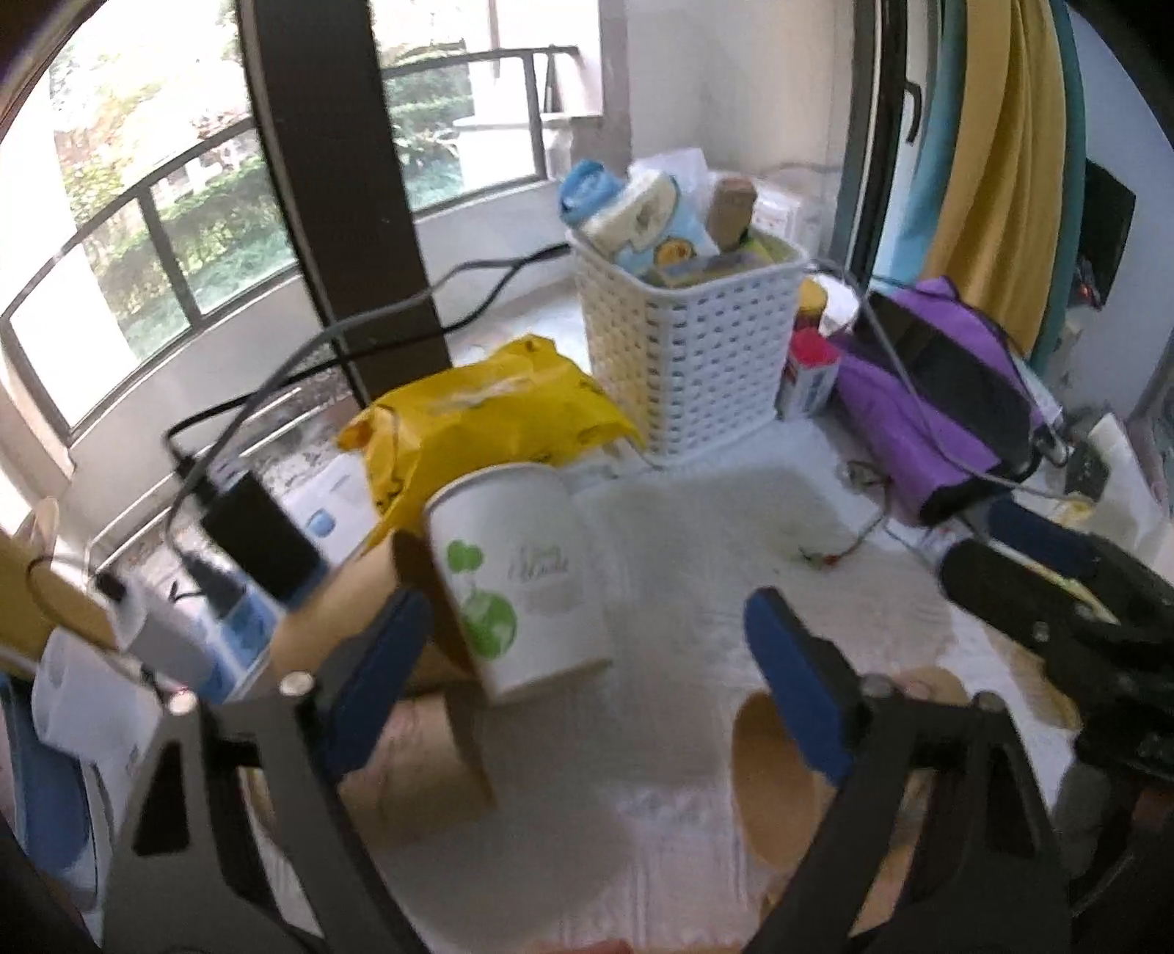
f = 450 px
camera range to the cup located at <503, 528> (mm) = 164
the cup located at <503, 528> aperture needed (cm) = 5.5
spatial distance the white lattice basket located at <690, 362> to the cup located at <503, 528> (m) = 0.113
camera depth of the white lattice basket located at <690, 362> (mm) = 200
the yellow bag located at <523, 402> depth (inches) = 8.1
